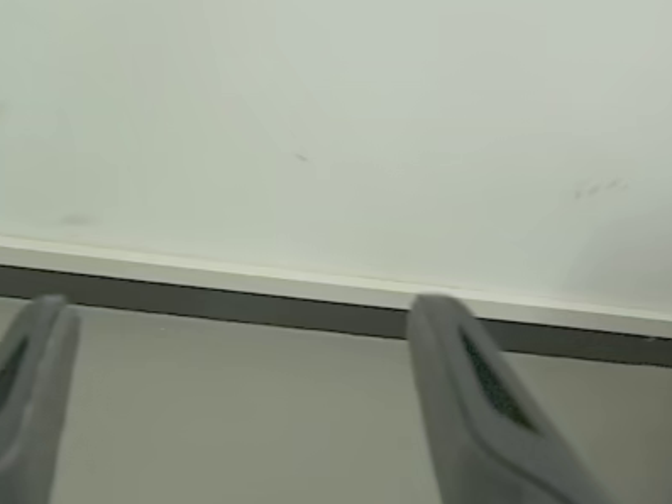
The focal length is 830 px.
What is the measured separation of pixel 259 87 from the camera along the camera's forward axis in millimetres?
715

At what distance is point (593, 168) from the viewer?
82.0cm

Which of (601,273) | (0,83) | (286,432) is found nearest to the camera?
(0,83)

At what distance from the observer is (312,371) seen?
2.719 ft

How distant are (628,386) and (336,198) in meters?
0.400

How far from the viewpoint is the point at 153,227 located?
30.71 inches

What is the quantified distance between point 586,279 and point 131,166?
1.595ft

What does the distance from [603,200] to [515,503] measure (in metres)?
0.807

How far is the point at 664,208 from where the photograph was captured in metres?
0.864

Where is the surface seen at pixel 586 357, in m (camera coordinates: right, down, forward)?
(0.275, 0.118, 0.963)

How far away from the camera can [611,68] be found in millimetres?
762

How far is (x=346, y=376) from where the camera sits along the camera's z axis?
0.833m

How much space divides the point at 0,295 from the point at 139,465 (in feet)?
0.803

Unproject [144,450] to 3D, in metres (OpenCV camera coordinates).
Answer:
(-0.162, 0.170, 0.689)

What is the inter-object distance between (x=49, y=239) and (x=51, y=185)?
62 millimetres

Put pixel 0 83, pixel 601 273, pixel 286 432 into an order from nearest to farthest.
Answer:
pixel 0 83 → pixel 286 432 → pixel 601 273

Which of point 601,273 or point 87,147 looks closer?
point 87,147

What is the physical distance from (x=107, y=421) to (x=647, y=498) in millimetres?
500

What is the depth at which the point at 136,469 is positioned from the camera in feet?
2.203

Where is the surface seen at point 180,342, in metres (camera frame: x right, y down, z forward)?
(-0.154, 0.090, 0.809)

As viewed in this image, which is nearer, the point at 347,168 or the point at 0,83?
the point at 0,83

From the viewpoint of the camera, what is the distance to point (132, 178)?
0.746 metres

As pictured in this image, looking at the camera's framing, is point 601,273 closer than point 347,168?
No
